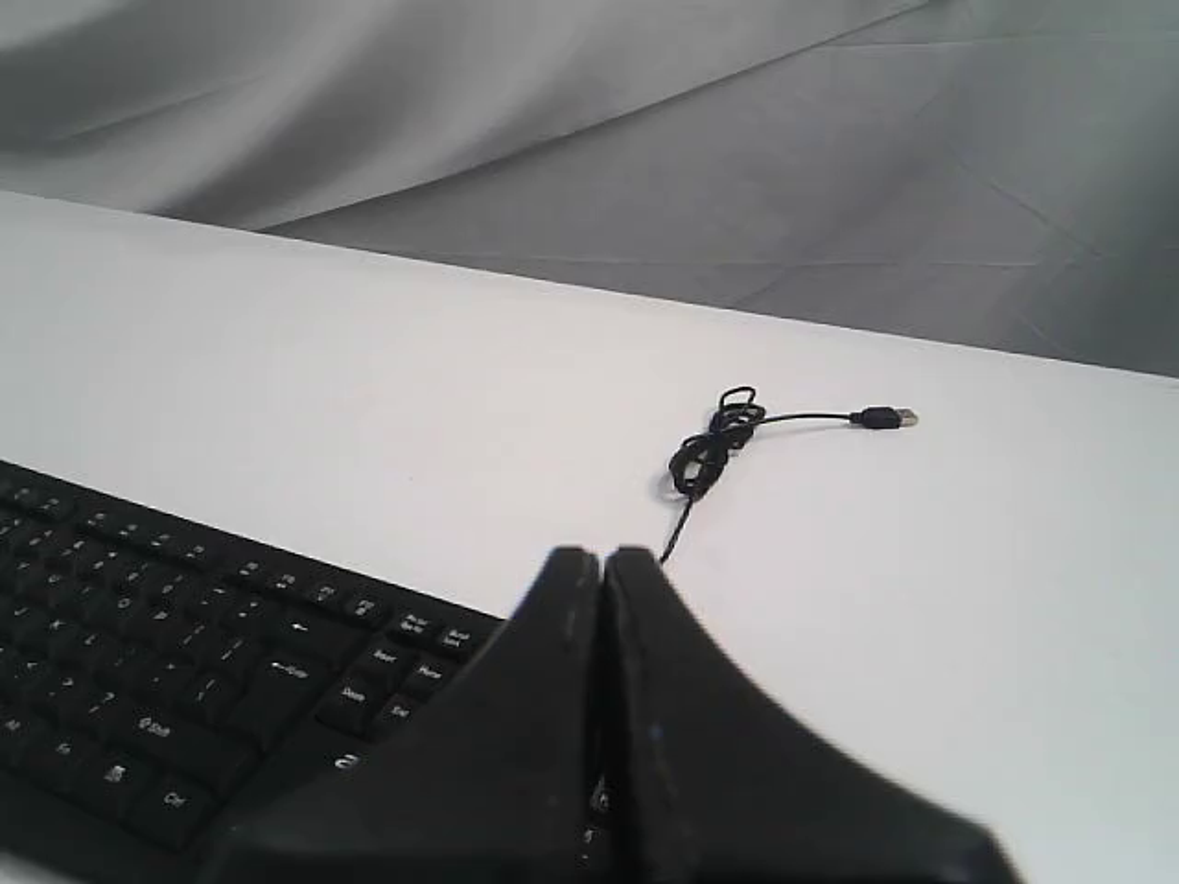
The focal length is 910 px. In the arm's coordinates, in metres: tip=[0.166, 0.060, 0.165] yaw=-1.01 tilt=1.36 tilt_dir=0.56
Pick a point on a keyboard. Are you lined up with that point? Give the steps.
Keyboard: pixel (194, 671)
Spot straight below the gripper: below the image
Gap right in the image ≈ -0.140 m
Gap up in the image ≈ 0.149 m
Image right, in the arm's axes = (cos(yaw), sin(yaw)) = (cos(-1.01), sin(-1.01)) = (0.532, -0.847)
Image up, in the arm's axes = (-sin(yaw), cos(yaw)) = (0.847, 0.532)
Move = gap right * image right + gap up * image up = -0.140 * (0.532, -0.847) + 0.149 * (0.847, 0.532) = (0.052, 0.198) m
Goal = tip + move = (0.166, 0.060) + (0.052, 0.198) = (0.218, 0.258) m
Length of the move = sqrt(0.052^2 + 0.198^2) = 0.205 m
Lined up (within 0.02 m)? 0.205 >= 0.02, so no
